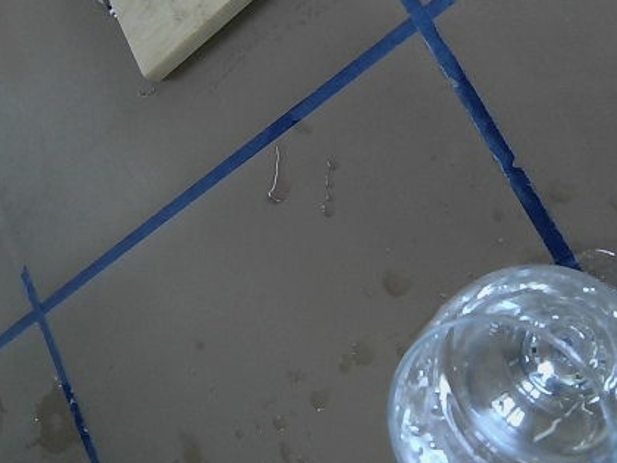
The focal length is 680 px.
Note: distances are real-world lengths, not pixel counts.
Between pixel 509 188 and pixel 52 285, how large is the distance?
0.39m

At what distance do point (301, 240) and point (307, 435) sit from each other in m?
0.13

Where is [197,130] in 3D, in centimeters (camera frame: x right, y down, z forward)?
(-8.0, -7.3, 48.6)

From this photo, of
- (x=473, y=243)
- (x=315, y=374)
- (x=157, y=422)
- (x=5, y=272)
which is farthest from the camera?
(x=5, y=272)

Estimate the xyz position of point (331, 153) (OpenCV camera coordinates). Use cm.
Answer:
(1.5, -5.0, 43.1)

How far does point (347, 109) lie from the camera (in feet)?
1.39

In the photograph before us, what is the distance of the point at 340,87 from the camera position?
16.72 inches

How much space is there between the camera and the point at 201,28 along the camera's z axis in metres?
0.46

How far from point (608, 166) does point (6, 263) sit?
0.50 m

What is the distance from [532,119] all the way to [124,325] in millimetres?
341

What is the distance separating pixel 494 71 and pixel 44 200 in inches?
15.24

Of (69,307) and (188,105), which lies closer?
(188,105)

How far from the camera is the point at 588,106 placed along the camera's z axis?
350 millimetres

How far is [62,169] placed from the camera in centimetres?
56.2

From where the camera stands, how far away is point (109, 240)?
53.8 cm

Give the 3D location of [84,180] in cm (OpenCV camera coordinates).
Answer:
(-18.0, -4.2, 54.9)

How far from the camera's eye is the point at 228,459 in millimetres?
489

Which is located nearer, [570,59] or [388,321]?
[570,59]

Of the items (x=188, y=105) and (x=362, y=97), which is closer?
(x=362, y=97)

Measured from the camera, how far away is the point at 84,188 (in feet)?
1.80

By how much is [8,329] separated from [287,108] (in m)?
0.34

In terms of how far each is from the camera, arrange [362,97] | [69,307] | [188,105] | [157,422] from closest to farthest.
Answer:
1. [362,97]
2. [188,105]
3. [157,422]
4. [69,307]

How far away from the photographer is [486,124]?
378 millimetres
